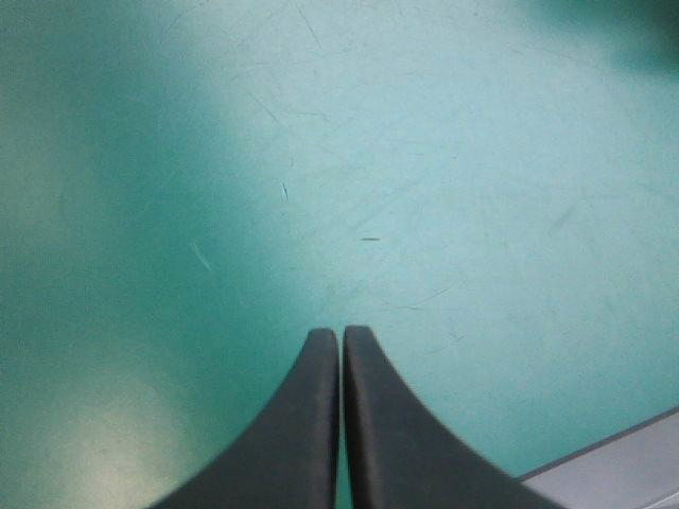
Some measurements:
Q1. Given 100 mm, is pixel (259, 491) nearer the camera than that?
A1. Yes.

Q2. Which is the far one, pixel (452, 479) or pixel (474, 36)?
A2. Pixel (474, 36).

Q3. depth of pixel (327, 320)
A3. 254 mm.

